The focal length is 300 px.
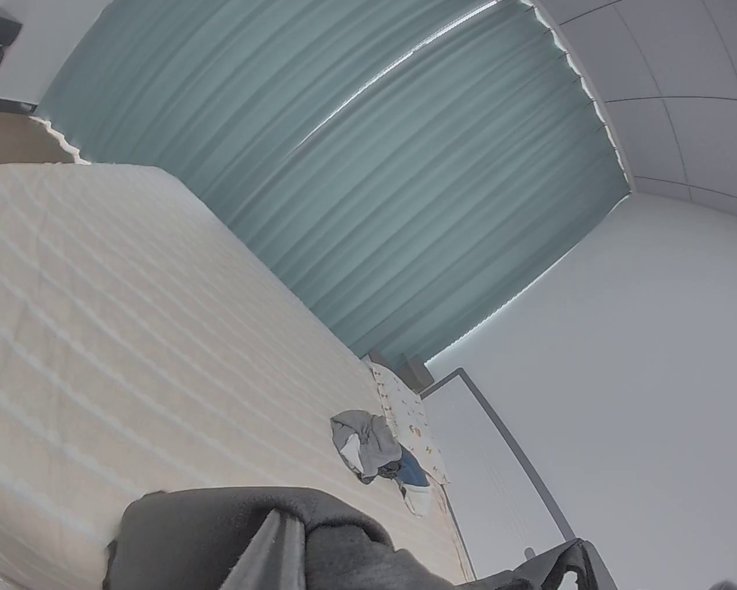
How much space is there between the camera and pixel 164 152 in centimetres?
148.8

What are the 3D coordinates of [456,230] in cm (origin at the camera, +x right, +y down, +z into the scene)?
(56.8, -42.4, 197.6)

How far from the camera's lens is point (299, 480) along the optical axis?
558mm

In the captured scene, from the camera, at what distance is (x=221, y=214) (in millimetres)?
1678

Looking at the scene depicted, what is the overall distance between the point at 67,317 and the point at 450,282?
2044 millimetres

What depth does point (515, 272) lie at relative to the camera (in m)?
2.159

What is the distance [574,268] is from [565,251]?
0.235 meters

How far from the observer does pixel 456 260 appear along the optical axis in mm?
2045

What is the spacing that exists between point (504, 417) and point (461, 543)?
26.62 inches

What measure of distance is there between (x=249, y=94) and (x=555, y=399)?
2281 mm

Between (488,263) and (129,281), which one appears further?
(488,263)

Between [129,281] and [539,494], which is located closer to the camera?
[129,281]

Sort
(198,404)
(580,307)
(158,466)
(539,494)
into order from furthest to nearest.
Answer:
(580,307)
(539,494)
(198,404)
(158,466)

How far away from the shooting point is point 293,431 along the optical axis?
2.206 feet

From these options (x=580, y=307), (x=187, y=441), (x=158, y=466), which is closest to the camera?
(x=158, y=466)

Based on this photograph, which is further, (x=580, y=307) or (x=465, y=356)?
(x=465, y=356)

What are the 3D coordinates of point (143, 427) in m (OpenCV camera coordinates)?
(-0.329, 0.188, 0.334)

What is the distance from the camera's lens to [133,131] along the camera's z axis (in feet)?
4.601

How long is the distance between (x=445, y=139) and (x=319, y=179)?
790 millimetres

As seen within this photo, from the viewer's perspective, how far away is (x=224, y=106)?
149.4 cm

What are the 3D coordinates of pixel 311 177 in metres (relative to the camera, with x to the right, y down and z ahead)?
(-0.309, -0.691, 1.719)

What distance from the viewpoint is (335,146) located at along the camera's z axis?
1688 millimetres

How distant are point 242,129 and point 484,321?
79.38 inches
